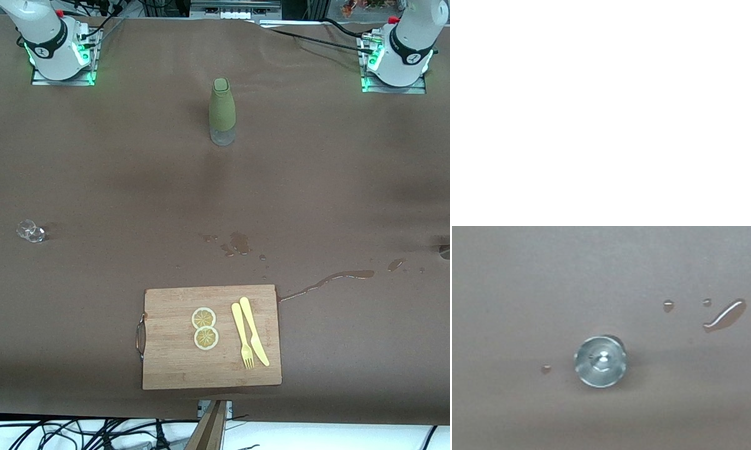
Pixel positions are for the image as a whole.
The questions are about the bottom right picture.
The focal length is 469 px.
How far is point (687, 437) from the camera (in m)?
0.564
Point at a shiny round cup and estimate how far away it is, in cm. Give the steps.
Location: (602, 361)
Edge pixels: (574, 362), (627, 362)
Size in the image = 627 - 574 = 53 px
True size: about 6.2 cm
Distance from the camera = focal length * true size / size in the image = 469 * 6.2 / 53 = 54.9 cm
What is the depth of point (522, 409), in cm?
55.4
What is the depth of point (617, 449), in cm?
56.4
